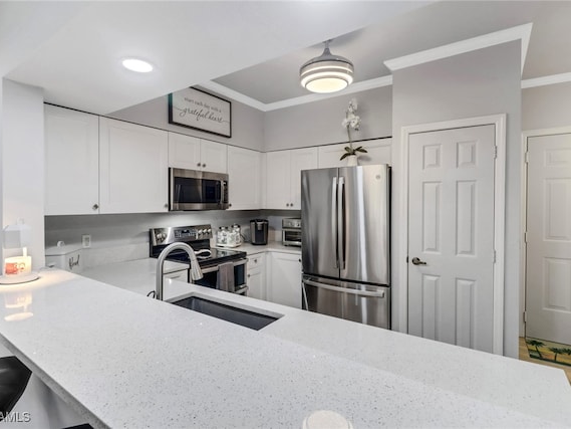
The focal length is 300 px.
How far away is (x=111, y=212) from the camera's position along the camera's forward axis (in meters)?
2.36

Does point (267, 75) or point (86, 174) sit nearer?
point (86, 174)

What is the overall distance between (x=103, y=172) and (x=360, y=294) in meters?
2.33

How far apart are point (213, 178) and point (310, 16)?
2.27 m

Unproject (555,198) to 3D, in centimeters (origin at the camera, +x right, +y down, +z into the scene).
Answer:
(266, -16, 298)

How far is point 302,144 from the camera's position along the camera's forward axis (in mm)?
3700

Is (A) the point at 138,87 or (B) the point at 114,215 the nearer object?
(A) the point at 138,87

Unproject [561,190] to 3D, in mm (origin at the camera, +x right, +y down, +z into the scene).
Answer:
(2689, -234, 2952)

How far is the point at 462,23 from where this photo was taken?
2080 mm

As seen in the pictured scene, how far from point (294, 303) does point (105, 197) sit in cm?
209

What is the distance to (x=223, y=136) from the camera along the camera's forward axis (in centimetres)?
336

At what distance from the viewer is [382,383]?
656 mm

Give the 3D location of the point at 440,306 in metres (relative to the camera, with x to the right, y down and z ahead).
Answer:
(1.25, 0.75, 2.43)

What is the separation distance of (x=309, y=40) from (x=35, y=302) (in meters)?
1.56

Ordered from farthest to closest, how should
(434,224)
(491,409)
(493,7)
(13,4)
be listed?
(434,224) > (493,7) > (13,4) > (491,409)

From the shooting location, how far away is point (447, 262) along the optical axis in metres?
2.41

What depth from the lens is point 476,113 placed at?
230 centimetres

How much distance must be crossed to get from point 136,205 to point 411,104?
8.13ft

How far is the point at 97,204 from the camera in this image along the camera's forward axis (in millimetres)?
2264

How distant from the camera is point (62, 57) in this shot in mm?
1400

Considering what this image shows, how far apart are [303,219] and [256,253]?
735 mm

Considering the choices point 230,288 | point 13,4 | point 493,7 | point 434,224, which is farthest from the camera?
point 230,288

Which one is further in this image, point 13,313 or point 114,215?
point 114,215
